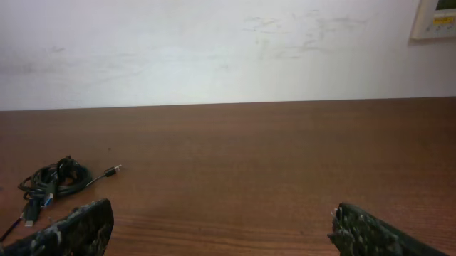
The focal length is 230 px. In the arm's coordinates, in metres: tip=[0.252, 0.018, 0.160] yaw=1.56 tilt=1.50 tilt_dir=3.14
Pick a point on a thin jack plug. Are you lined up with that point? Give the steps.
Thin jack plug: at (112, 171)
Going straight down, the gripper lands: below the image
Gap right in the image ≈ -0.215 m
Gap up in the image ≈ 0.248 m
Image right, in the arm's axes = (cos(yaw), sin(yaw)) = (cos(1.56), sin(1.56)) = (0.011, 1.000)
Image up, in the arm's axes = (-sin(yaw), cos(yaw)) = (-1.000, 0.011)
Move = gap right × image right + gap up × image up = -0.215 × (0.011, 1.000) + 0.248 × (-1.000, 0.011) = (-0.250, -0.212) m
Target = tip + move = (0.252, 0.018) + (-0.250, -0.212) = (0.002, -0.194) m
Length of the move = √((-0.250)² + (-0.212)²) = 0.328 m
Lined up (within 0.02 m)? 0.328 ≥ 0.02, so no
